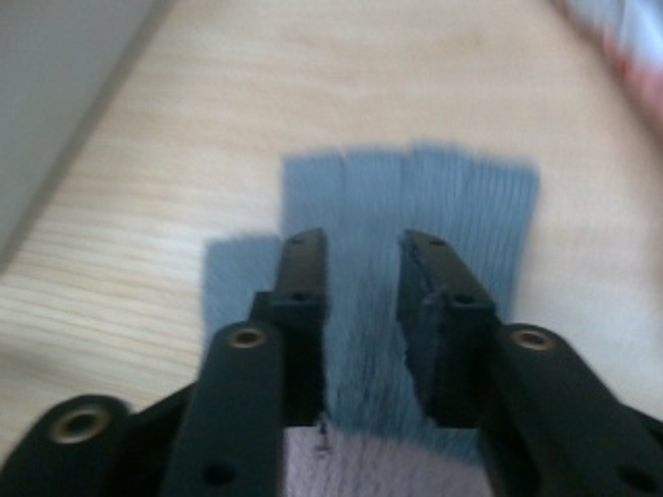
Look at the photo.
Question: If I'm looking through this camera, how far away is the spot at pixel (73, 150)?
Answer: 216 millimeters.

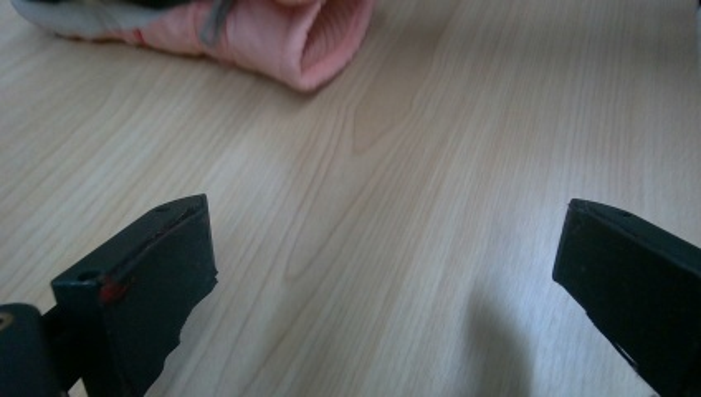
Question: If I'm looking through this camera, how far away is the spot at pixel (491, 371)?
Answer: 103 millimeters.

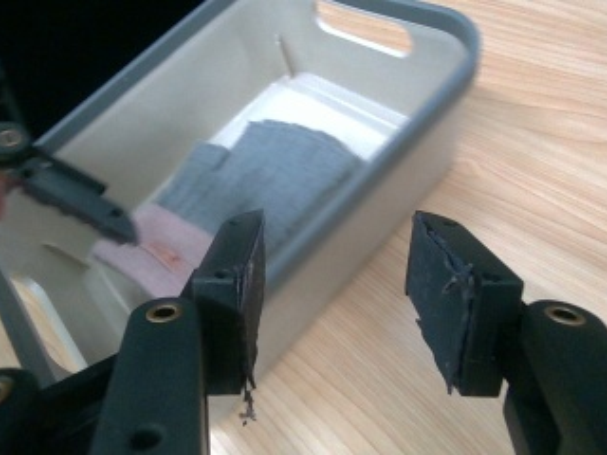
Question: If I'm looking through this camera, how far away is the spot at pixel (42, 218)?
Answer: 273 millimeters.

